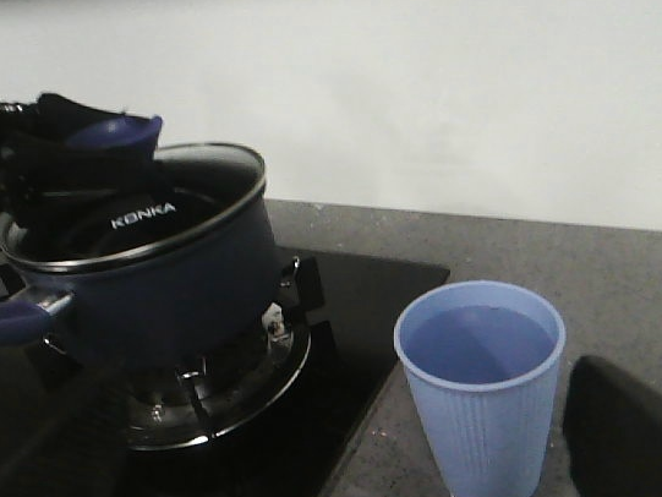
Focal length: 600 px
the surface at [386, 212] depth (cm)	63.8
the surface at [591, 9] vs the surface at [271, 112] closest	surface at [591, 9]
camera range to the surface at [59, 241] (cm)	35.8
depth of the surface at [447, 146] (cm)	57.9
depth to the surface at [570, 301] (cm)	46.4
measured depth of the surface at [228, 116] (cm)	69.3
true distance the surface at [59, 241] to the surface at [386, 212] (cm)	35.6
